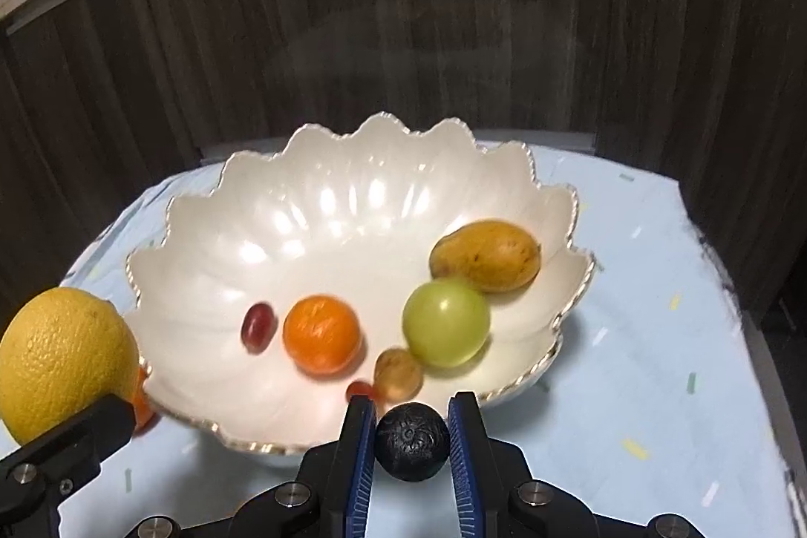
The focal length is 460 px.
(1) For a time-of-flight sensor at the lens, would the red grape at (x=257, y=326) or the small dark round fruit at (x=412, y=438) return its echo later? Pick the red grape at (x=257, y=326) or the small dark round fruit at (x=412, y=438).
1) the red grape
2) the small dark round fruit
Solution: 1) the red grape
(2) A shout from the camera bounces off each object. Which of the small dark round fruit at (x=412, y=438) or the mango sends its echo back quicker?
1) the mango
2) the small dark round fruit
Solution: 2) the small dark round fruit
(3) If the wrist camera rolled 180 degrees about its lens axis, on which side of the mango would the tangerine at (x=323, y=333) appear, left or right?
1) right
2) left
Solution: 1) right
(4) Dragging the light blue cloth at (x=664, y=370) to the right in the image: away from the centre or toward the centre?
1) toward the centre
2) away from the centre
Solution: 2) away from the centre
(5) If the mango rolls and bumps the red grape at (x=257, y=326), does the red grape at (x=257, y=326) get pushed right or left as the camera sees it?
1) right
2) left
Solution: 2) left
